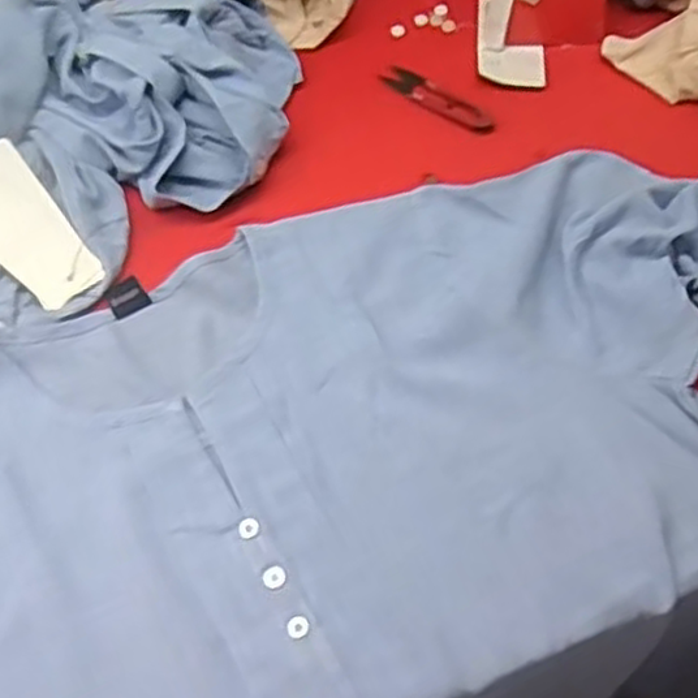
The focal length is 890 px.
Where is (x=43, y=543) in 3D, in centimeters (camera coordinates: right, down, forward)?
(-16.9, 10.8, 49.1)

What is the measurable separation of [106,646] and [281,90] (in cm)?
42.0

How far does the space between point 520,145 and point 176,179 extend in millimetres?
245

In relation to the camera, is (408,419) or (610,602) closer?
(610,602)

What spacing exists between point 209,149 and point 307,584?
313mm

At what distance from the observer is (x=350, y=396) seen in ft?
1.724

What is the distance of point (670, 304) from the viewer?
53.4 centimetres

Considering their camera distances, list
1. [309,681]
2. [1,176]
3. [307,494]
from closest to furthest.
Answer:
[309,681] → [307,494] → [1,176]

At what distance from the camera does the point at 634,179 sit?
1.961ft

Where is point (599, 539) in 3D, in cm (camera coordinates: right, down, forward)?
(13.2, 10.1, 47.1)

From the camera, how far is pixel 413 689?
0.443 m

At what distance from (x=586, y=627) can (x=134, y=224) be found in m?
0.381

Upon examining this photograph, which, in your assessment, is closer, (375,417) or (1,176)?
(375,417)

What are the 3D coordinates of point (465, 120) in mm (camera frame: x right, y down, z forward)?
(85, -167, 650)

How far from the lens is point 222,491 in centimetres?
50.4

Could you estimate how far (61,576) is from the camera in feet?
1.578

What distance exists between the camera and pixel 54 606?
473mm

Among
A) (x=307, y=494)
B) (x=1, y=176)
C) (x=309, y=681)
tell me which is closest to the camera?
(x=309, y=681)

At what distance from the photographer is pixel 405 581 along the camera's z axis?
1.537 ft

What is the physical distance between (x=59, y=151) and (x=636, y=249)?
392 millimetres

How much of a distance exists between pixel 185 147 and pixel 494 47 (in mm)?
258

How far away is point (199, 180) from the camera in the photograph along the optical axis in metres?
0.623

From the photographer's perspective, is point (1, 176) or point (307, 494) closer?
point (307, 494)
